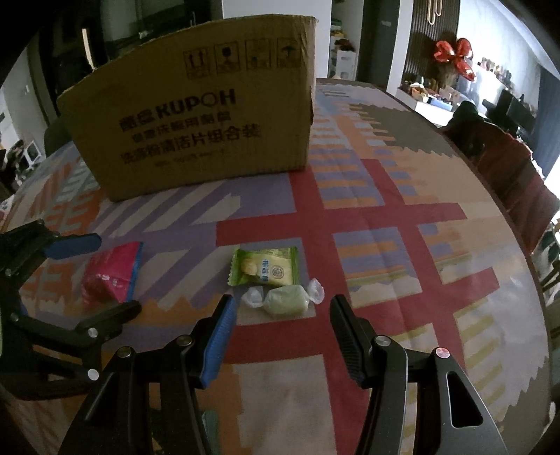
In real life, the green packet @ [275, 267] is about 5 cm long.
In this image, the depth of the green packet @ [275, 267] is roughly 14 cm.
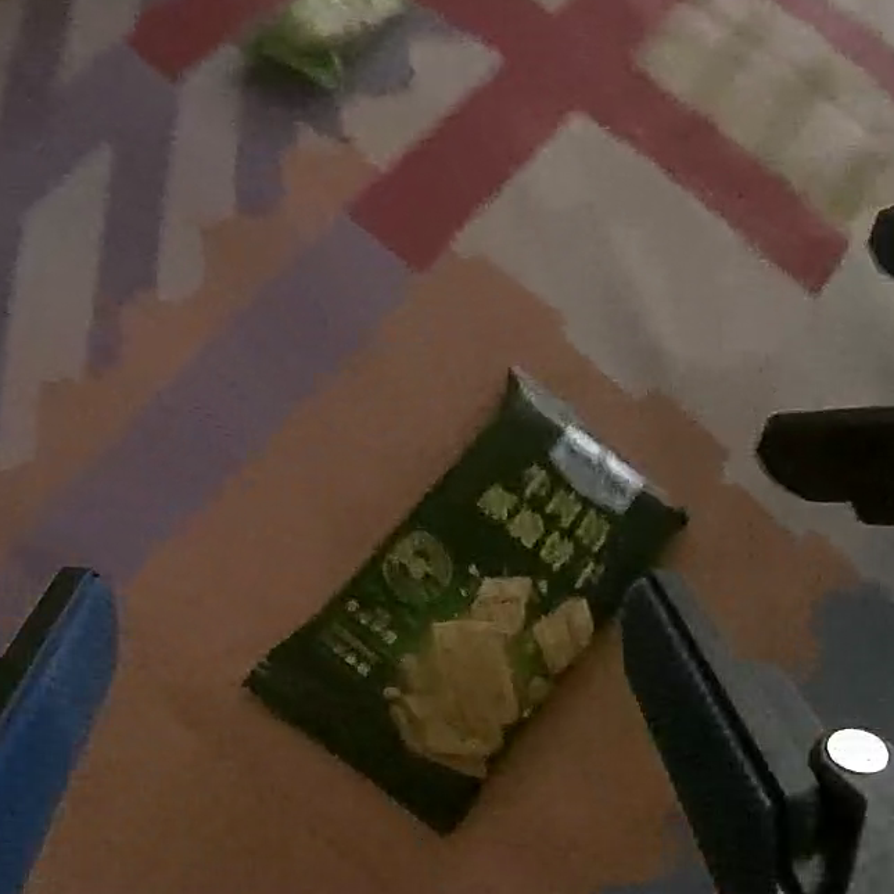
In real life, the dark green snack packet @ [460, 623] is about 9 cm long.
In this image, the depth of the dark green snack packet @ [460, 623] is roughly 16 cm.
